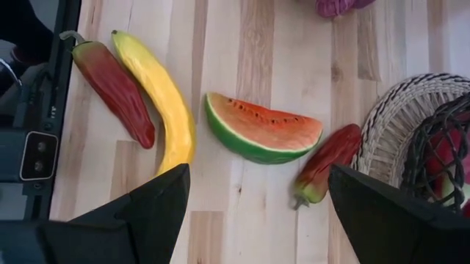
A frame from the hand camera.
Operator: Tell me how wide the long red pepper is. Answer in inches. Return JSON.
Robot: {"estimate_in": 1.4}
Operator: I'd like the real length of the long red pepper, please. Answer in inches. Return JSON.
Robot: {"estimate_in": 6.1}
Operator: How far off is the long red pepper from whoever took this picture in inches? Return JSON.
Robot: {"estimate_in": 9.6}
Operator: i need the depth for the banana
Answer in inches. Return JSON.
Robot: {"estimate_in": 9.7}
Operator: Measure the straight-line distance from the banana at x=158, y=96 to the long red pepper at x=111, y=88. Answer in inches. Return JSON.
Robot: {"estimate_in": 1.9}
